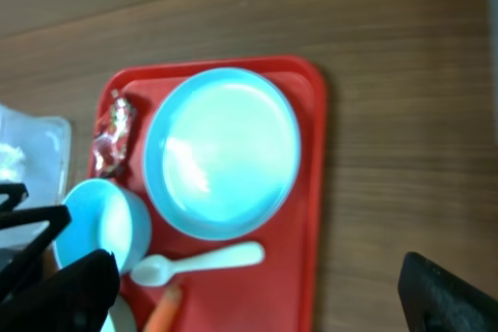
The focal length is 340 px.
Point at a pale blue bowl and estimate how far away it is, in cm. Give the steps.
Location: (222, 143)
Opposite edges: (194, 237), (249, 71)
Size in the image = √((249 - 194)² + (237 - 71)²) = 175 px
True size ≈ 18.6 cm
Distance = focal length · true size / size in the image = 340 · 18.6 / 175 = 36.1 cm
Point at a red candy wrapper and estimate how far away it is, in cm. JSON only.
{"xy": [114, 123], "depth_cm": 42.6}
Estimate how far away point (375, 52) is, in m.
0.337
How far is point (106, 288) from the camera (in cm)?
8.9
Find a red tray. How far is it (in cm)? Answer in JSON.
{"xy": [252, 299], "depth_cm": 33.6}
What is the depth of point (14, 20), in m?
0.530
